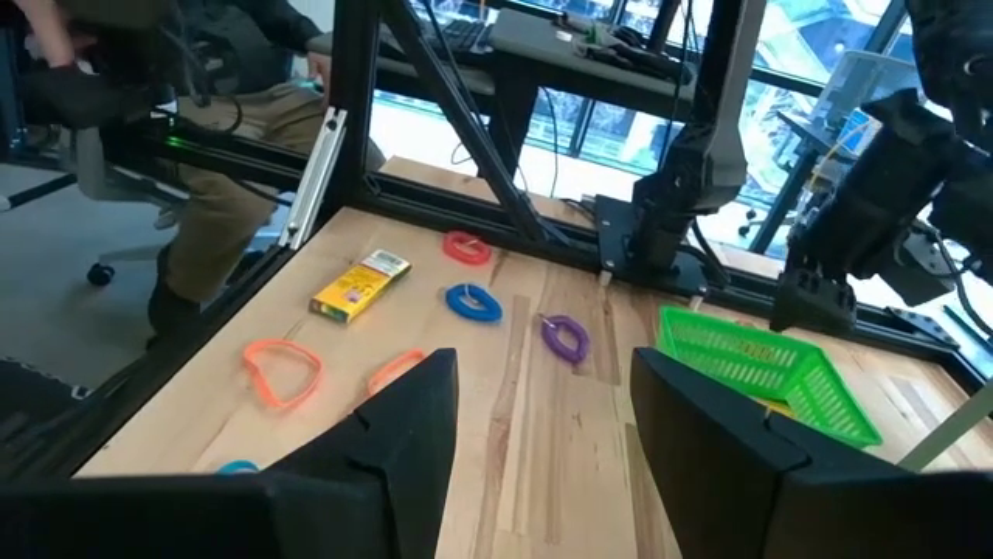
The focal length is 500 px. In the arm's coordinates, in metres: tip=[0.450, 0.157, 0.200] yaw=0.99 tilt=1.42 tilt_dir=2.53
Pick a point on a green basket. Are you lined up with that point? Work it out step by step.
Green basket: at (770, 365)
Where the gripper would land if it went straight down: below the picture
Error right in the picture ≈ 0.267 m
Error up in the picture ≈ 0.271 m
Picture right, in the arm's axes = (cos(yaw), sin(yaw)) = (cos(0.99), sin(0.99)) = (0.549, 0.836)
Picture up, in the arm's axes = (-sin(yaw), cos(yaw)) = (-0.836, 0.549)
Move = error right × picture right + error up × picture up = 0.267 × (0.549, 0.836) + 0.271 × (-0.836, 0.549) = (-0.080, 0.372) m
Goal = tip + move = (0.450, 0.157) + (-0.080, 0.372) = (0.370, 0.529) m
Distance to move = √((-0.080)² + 0.372²) = 0.381 m
Lined up (within 0.02 m)? 0.381 ≥ 0.02, so no
